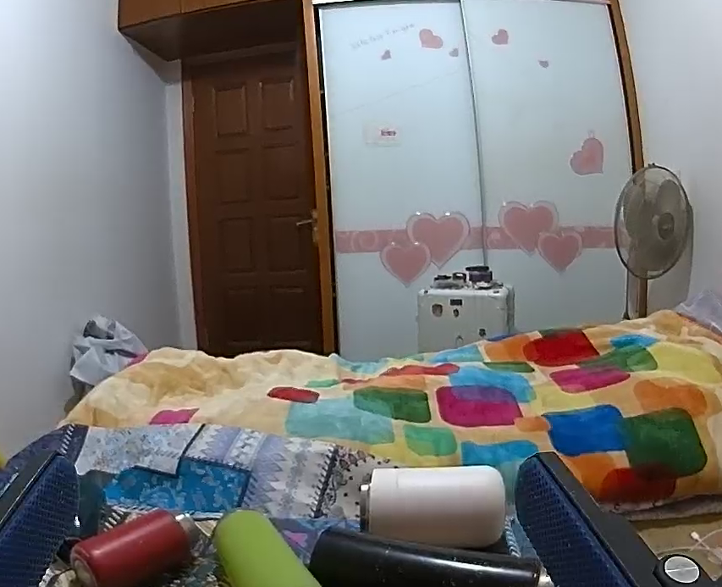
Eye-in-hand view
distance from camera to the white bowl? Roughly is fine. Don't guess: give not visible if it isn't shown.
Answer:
not visible
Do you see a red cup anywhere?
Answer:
yes
